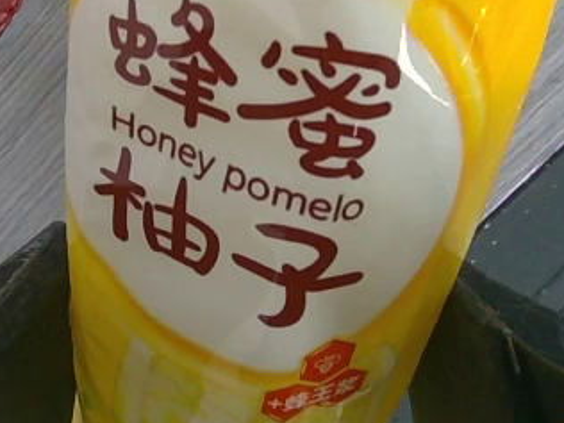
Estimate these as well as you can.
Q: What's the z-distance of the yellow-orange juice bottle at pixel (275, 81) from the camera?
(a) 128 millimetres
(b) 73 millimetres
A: (b)
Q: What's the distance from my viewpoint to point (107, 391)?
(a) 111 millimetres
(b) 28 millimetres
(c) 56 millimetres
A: (a)
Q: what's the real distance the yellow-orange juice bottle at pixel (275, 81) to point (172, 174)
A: 18 millimetres
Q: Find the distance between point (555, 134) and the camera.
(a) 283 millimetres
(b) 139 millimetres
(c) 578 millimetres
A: (a)
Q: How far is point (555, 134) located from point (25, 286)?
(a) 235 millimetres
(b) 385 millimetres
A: (a)
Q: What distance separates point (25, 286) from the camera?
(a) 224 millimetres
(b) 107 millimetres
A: (b)
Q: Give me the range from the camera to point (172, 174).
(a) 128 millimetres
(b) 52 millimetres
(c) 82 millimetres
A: (c)
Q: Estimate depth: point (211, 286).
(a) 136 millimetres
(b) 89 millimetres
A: (b)
